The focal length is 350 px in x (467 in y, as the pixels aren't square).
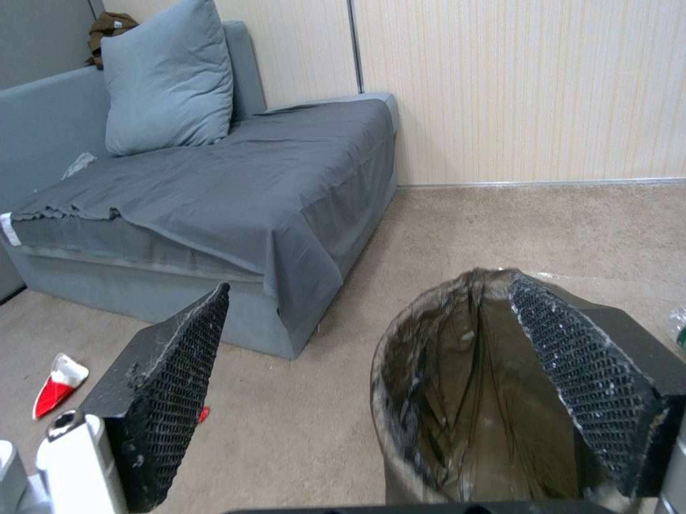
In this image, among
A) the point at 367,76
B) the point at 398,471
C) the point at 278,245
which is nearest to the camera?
the point at 398,471

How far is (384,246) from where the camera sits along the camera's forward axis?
1021 millimetres

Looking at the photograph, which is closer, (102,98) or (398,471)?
(398,471)

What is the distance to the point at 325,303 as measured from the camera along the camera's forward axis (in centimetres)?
85.5

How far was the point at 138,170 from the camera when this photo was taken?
1052mm

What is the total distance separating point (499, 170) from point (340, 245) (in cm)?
62.0

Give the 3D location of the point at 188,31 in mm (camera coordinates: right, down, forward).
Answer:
(-515, -577, 1163)

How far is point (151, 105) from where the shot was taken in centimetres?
120.6

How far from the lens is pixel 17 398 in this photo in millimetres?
868

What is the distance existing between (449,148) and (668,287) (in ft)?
2.074

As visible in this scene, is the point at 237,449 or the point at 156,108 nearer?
the point at 237,449

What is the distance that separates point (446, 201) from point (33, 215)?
48.17 inches

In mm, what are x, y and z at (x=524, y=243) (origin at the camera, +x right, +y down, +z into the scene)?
(466, -33, 885)

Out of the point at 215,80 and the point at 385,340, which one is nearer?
the point at 385,340

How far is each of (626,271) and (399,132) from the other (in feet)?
2.314

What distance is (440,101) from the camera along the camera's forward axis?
1.095 m

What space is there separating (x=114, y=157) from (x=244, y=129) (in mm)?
577

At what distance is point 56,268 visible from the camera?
1122 mm

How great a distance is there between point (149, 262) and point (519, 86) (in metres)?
1.037

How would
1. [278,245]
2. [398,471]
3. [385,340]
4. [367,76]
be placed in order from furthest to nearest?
[367,76]
[278,245]
[385,340]
[398,471]

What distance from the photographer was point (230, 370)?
794mm

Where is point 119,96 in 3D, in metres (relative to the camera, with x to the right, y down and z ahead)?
(-0.823, -0.457, 1.284)

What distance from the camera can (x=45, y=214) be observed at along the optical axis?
947mm
